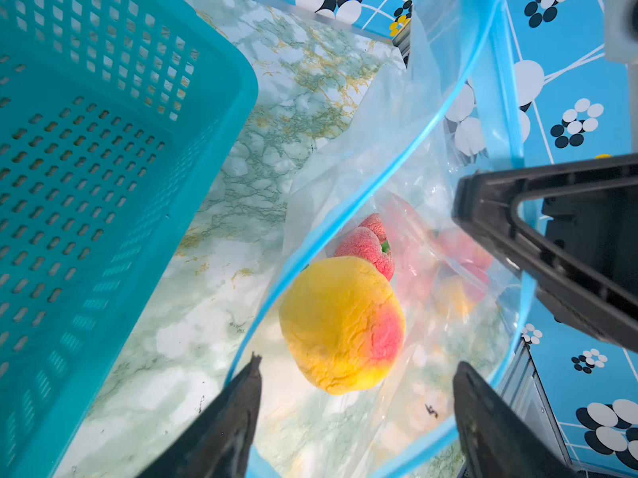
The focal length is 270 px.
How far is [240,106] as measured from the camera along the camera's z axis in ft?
0.70

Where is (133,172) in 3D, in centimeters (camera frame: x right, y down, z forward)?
(-16.4, -5.7, 26.3)

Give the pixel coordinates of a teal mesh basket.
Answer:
(81,165)

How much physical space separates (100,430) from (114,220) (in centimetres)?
14.6

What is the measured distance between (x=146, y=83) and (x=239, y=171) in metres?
0.11

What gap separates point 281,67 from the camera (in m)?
0.39

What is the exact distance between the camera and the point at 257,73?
36.1 cm

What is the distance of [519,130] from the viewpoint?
0.243 feet

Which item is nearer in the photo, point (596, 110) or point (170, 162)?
point (170, 162)

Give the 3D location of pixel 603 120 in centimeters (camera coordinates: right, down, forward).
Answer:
(49.3, -19.0, 39.1)

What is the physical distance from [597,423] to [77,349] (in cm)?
86.0

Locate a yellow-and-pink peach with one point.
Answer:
(341, 324)

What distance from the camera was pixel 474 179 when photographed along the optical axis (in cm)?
7.8

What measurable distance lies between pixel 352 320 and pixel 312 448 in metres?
0.23

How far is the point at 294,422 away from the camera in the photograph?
0.947ft

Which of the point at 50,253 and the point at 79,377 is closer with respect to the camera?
the point at 79,377

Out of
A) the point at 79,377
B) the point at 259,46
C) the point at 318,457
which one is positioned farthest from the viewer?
the point at 259,46

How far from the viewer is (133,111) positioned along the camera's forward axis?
0.27m

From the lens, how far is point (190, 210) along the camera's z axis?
180mm
